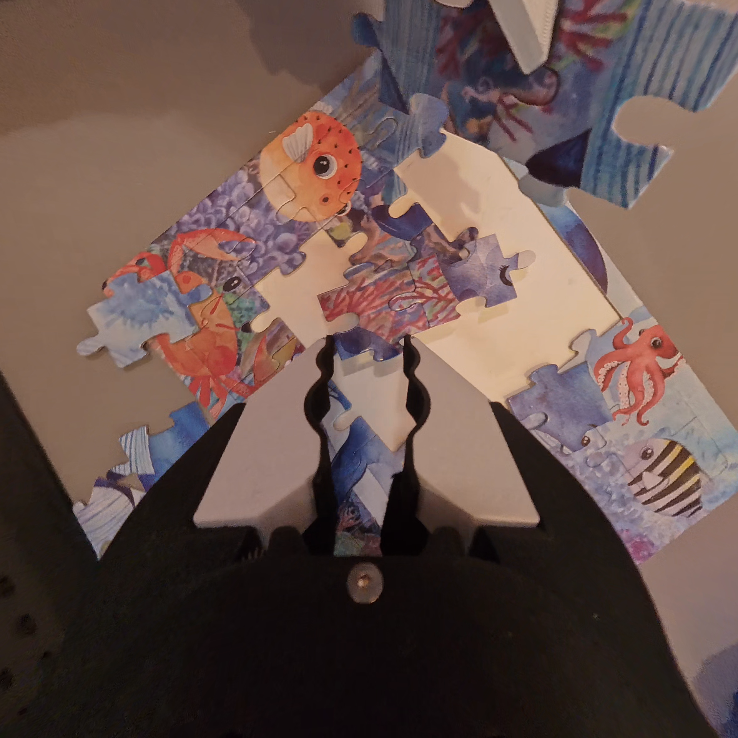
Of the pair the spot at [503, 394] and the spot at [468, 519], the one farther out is the spot at [503, 394].
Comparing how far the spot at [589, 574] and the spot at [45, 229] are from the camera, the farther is the spot at [45, 229].
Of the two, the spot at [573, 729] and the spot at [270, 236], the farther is the spot at [270, 236].
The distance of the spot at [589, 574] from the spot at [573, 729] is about 1in.
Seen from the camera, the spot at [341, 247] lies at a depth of 6in.
